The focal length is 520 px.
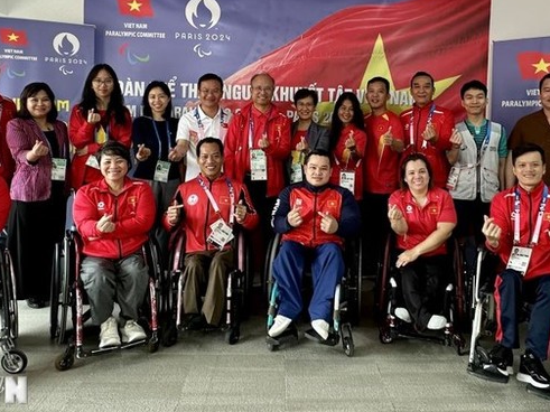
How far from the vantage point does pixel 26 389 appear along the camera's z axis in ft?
8.09

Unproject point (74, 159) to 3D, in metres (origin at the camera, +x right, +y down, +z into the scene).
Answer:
(-1.33, -0.31, 3.47)

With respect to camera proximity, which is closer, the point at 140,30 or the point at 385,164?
the point at 385,164

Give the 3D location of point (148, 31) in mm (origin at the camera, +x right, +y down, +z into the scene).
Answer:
(-1070, -1479, 4389)

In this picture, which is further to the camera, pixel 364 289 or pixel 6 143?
pixel 364 289

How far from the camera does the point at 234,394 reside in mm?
2432

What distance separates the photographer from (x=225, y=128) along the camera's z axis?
372 centimetres

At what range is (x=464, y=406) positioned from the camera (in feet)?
7.62

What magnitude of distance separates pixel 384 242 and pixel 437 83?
77.4 inches

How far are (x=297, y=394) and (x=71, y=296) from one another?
1.29m

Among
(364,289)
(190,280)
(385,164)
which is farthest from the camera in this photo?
(364,289)

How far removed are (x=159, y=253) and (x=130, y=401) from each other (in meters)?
0.88

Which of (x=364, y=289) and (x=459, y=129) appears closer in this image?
(x=459, y=129)

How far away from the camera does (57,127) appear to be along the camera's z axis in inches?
132

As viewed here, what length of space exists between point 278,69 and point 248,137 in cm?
106

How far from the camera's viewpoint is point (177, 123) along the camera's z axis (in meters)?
3.72

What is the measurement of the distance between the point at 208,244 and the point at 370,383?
1.19 metres

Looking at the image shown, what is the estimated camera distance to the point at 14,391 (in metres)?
2.42

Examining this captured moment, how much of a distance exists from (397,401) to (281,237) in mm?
1143

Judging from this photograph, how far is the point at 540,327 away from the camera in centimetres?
246

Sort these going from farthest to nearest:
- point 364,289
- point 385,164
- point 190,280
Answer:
1. point 364,289
2. point 385,164
3. point 190,280

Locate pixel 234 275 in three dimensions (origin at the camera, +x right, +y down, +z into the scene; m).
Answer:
(-0.22, 0.39, 2.91)

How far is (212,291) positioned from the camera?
2907 millimetres
